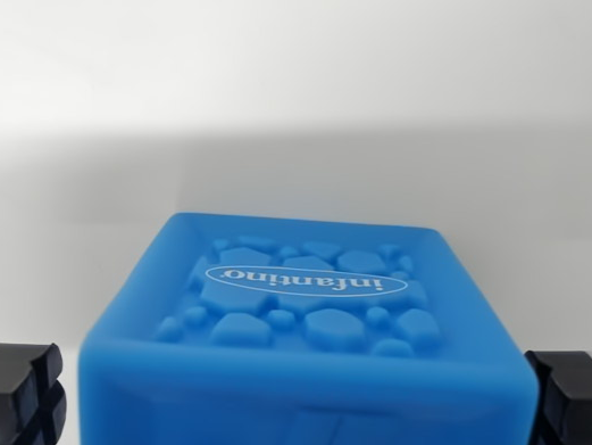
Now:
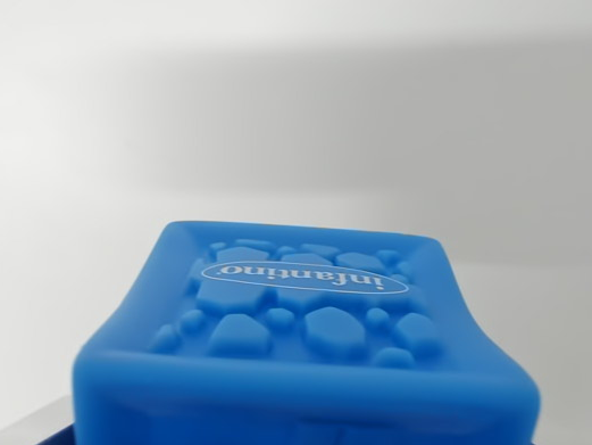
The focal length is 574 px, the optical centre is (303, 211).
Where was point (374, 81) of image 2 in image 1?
[421, 87]
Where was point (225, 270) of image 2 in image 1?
moved
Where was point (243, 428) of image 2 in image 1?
moved
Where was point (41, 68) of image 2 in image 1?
out of view
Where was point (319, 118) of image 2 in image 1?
[327, 151]
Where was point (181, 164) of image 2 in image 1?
[93, 226]
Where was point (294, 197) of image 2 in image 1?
hidden
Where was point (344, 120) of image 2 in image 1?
[369, 153]
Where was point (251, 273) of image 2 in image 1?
moved
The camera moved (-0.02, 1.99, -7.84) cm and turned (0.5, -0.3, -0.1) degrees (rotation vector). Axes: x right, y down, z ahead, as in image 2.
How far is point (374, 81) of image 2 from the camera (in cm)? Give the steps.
Match in image 1: (421, 87)
Lens distortion: small
Without the rotation = (421, 87) rotated by (-0.5, 0.3, 0.1) degrees = (424, 92)
Parallax in x = 424 - 374 = 50 px
Pixels from centre = 424 - 303 = 121 px
Depth = (focal length * move right - pixels from centre * move ahead) / parallax = (574 * (-0.02) - 121 * (-7.84)) / 50 = (-11.48 - (-948.64)) / 50 = 937.16 / 50 = 18.7 cm
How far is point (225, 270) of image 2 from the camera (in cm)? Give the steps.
Match in image 1: it moved, so can't triangulate
Depth by eye ≈ 9.2 cm
